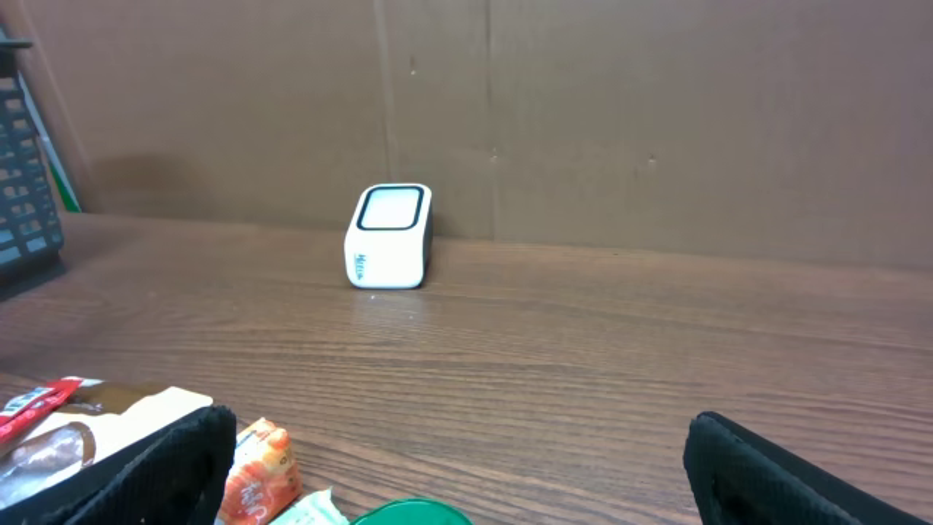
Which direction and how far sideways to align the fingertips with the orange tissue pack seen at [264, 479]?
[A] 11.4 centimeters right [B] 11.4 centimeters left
B
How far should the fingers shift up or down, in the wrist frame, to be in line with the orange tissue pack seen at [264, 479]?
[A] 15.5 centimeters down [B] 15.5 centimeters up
A
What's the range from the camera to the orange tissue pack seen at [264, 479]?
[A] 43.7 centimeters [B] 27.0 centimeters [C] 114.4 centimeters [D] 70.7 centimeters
B
